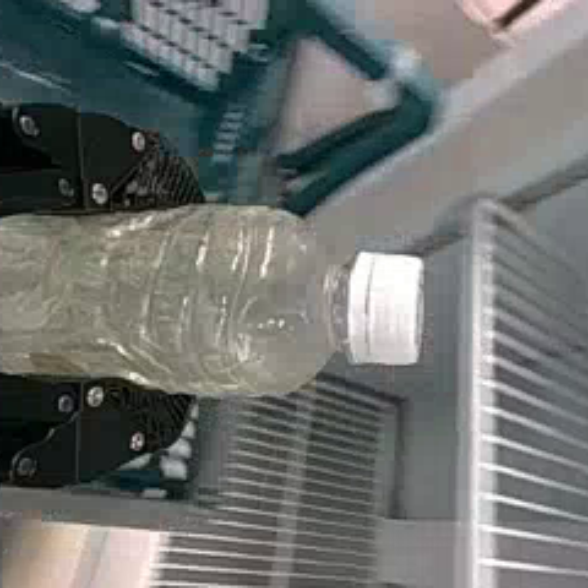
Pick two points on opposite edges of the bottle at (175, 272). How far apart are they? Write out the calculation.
Real span ≈ 4.9 cm
Edge pixels: (175, 209), (175, 390)
Apparent span = 390 - 209 = 181 px
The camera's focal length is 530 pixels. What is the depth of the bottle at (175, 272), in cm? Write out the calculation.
Distance from the camera = focal length × real span / apparent span = 530 × 4.9 / 181 = 14.3 cm
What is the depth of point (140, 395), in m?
0.148
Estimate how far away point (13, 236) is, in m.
0.137
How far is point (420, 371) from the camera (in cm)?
75.9
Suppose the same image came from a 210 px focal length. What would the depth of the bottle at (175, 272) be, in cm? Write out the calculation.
Distance from the camera = focal length × real span / apparent span = 210 × 4.9 / 181 = 5.7 cm
